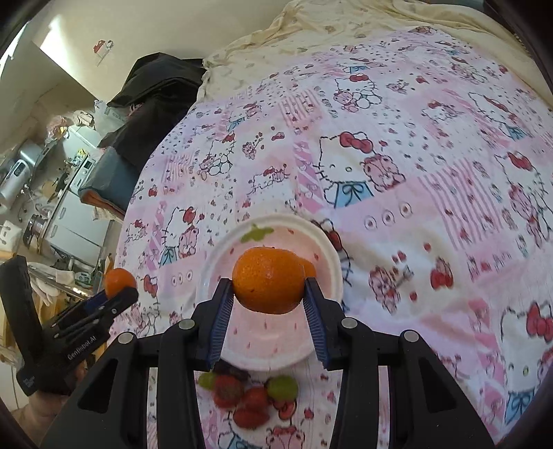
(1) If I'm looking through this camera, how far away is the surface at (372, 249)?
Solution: roughly 20.5 cm
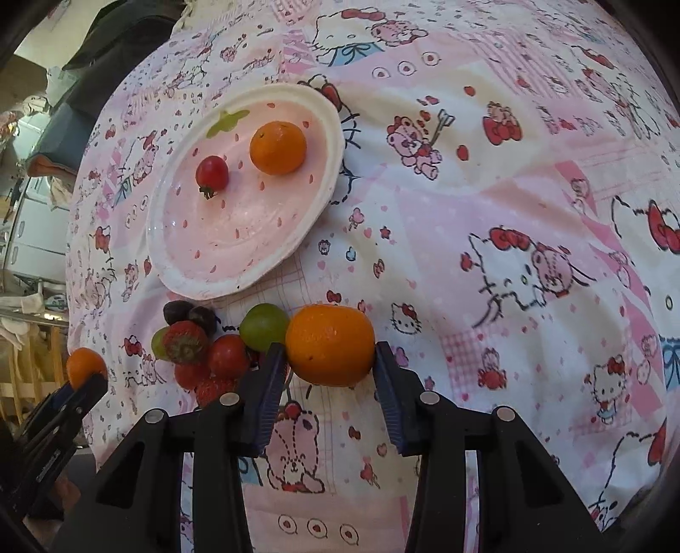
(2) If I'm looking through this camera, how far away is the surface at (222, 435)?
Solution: roughly 6.1 cm
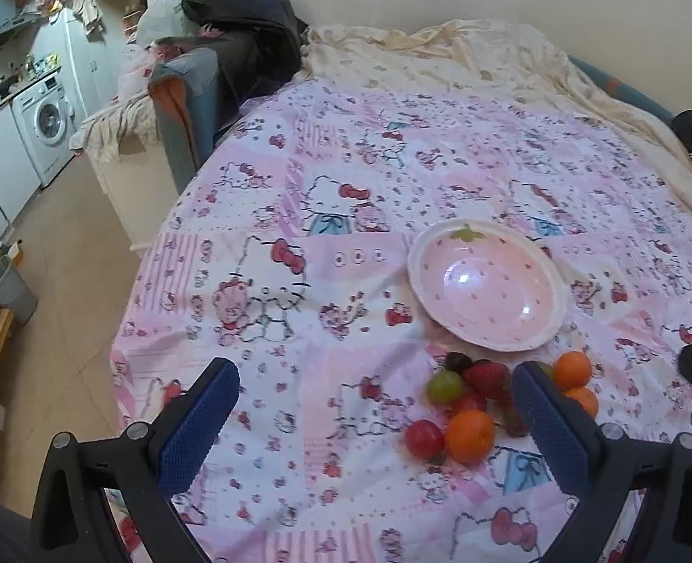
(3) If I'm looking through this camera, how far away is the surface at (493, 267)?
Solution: roughly 38.2 cm
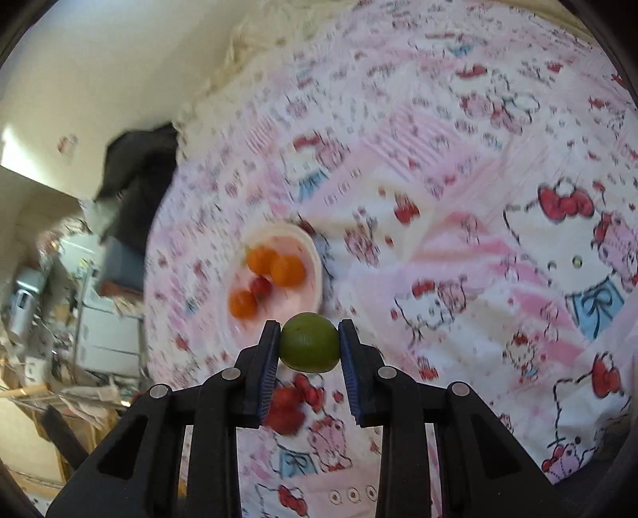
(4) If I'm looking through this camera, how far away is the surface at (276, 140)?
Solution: roughly 42.1 cm
